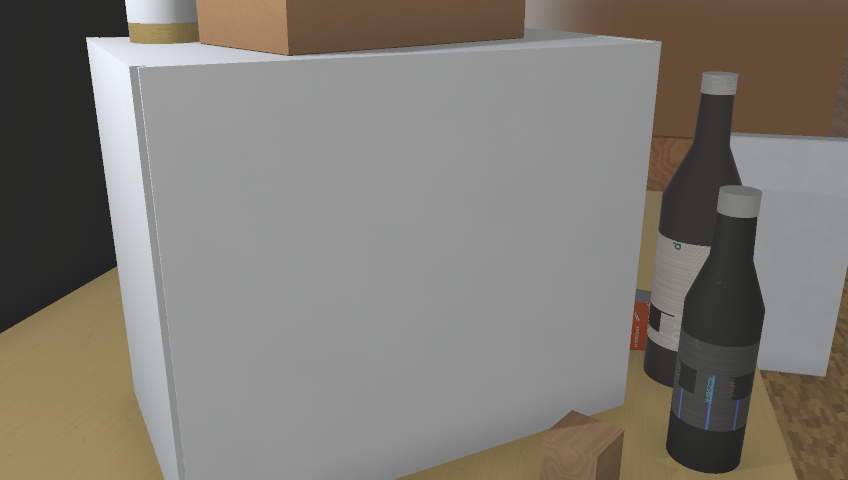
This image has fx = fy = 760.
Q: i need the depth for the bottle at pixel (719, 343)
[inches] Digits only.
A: 23.0
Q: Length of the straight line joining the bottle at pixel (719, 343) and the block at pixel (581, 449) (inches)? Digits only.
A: 5.3
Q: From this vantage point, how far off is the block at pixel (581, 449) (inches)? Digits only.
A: 22.5
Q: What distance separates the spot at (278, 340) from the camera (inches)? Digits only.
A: 20.6
